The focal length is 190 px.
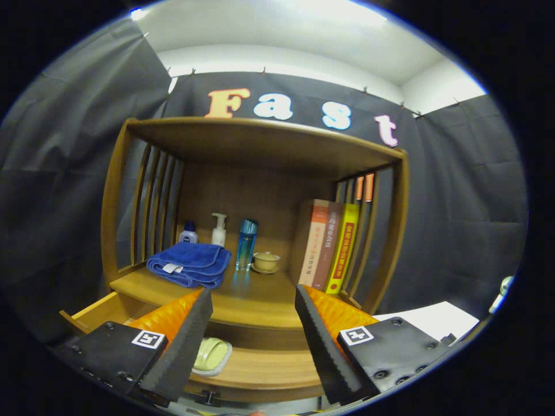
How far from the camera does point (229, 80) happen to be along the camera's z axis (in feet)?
3.469

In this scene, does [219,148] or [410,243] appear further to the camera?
[410,243]

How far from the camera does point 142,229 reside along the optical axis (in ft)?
1.340

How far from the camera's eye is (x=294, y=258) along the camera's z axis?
593 mm

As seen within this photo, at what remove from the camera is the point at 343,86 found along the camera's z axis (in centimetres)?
120.3

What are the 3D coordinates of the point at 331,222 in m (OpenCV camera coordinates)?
(0.146, 0.042, 0.494)

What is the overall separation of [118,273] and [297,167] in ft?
1.956

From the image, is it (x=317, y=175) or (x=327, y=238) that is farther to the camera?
(x=317, y=175)

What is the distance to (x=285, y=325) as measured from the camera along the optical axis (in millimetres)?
291

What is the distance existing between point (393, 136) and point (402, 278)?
123.3 cm

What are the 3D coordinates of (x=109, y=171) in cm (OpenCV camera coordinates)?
(-32.3, -8.8, 25.5)

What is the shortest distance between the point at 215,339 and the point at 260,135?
0.478 m

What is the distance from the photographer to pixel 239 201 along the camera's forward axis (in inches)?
25.85

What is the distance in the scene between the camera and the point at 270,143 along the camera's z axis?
0.394 meters

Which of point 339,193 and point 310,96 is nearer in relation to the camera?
point 339,193

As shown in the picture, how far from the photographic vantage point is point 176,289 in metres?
0.347

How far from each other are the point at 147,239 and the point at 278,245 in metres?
0.436

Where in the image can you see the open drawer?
[254, 370]
